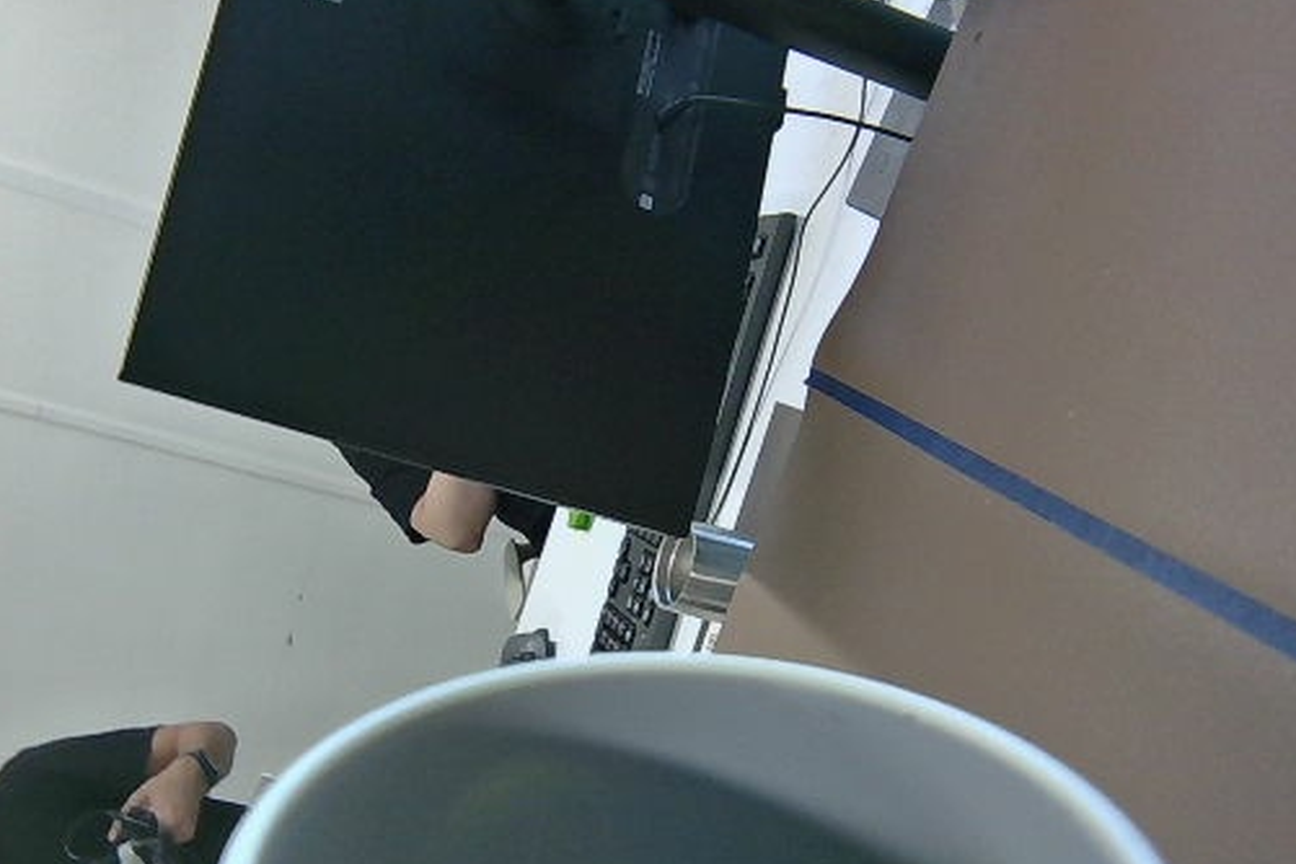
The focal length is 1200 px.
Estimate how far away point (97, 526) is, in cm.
247.4
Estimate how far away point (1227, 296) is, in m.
0.393
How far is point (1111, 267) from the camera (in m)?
0.450
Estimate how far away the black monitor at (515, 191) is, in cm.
65.3
